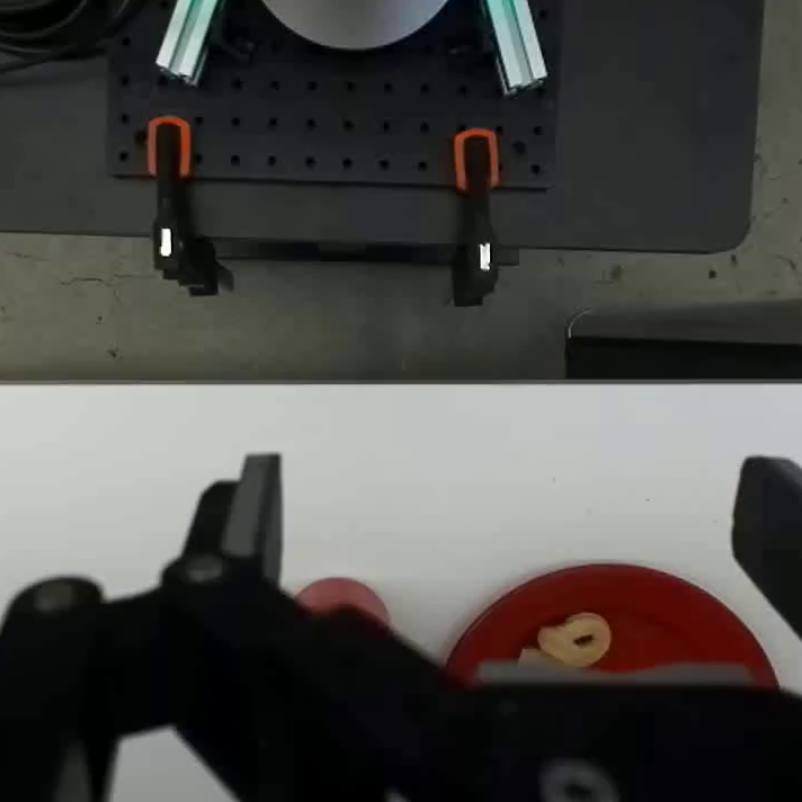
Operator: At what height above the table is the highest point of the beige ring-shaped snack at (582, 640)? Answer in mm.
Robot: 28 mm
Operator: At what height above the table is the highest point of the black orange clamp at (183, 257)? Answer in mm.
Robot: 41 mm
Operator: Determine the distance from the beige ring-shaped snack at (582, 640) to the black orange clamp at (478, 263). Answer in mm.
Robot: 286 mm
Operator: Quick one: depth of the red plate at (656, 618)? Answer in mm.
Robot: 609 mm
